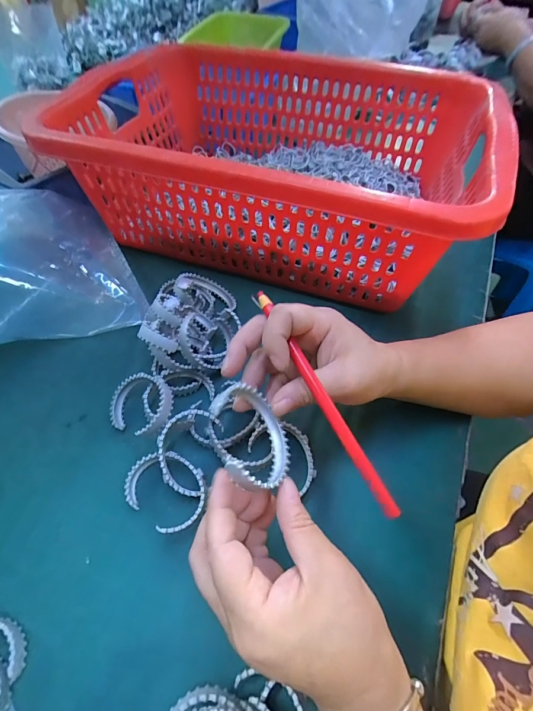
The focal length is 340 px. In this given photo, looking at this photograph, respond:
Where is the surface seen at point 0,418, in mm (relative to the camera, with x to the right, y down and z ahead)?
(-244, 57, 312)

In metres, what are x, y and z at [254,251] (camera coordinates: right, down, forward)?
(-0.013, -0.115, 0.376)

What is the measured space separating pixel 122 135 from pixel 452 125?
1.420 ft

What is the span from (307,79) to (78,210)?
34.8 cm

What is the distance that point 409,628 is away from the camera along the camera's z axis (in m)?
0.230

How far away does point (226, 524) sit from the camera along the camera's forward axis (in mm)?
179

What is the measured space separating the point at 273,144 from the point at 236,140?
0.216 feet

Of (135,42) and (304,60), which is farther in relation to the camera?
(135,42)

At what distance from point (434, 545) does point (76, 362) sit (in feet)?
1.187

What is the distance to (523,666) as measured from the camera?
0.159m

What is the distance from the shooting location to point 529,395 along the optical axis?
28.0cm

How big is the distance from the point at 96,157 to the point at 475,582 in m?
0.435

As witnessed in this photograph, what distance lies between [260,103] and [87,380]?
46.1 cm

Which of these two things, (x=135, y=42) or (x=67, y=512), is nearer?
(x=67, y=512)

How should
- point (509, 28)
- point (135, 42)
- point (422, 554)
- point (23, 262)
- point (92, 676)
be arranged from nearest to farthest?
point (92, 676) → point (422, 554) → point (23, 262) → point (509, 28) → point (135, 42)

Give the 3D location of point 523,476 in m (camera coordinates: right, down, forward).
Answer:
(0.161, 0.076, 0.213)

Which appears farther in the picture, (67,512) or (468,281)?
(468,281)

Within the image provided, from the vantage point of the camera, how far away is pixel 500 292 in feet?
3.009

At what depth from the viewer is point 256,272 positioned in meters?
0.406

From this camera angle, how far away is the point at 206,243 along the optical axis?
0.391m

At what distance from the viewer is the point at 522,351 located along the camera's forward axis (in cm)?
27.9

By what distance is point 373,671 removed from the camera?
0.489ft

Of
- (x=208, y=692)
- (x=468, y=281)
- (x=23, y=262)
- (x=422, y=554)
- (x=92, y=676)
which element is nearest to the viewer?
(x=208, y=692)
